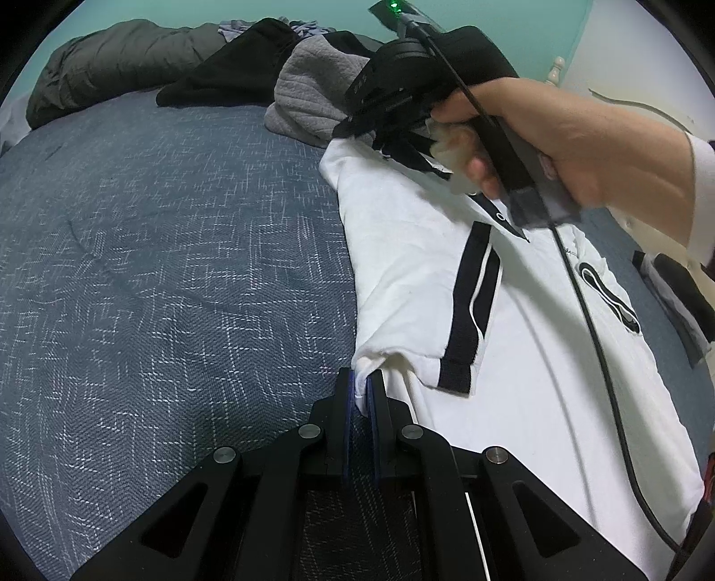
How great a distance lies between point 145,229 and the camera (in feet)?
0.484

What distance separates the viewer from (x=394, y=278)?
16.4cm

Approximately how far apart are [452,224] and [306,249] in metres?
0.122

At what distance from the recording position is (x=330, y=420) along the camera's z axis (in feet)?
0.309

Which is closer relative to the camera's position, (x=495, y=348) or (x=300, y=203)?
(x=495, y=348)

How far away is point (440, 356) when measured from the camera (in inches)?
5.32

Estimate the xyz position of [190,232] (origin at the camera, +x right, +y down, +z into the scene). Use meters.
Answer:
(-0.113, -0.047, 0.157)

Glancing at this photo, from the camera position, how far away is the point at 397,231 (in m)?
0.190

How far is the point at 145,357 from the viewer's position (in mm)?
99

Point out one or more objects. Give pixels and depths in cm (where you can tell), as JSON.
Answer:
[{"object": "blue-grey bedspread", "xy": [156, 246], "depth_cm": 14.2}, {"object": "black garment", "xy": [236, 75]}, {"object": "grey sweater", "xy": [309, 85], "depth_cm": 25.0}, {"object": "dark rolled quilt", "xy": [111, 58]}, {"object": "white polo shirt", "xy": [402, 250], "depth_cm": 18.0}]

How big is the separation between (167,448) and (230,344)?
0.190 ft

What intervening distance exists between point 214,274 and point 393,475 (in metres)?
0.135

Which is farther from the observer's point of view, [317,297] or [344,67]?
[344,67]

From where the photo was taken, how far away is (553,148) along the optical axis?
108mm

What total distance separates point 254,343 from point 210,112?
0.424 meters

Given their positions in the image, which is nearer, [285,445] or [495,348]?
[285,445]

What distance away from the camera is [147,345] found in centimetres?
10.3

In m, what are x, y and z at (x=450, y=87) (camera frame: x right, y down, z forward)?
(0.063, -0.145, 0.138)
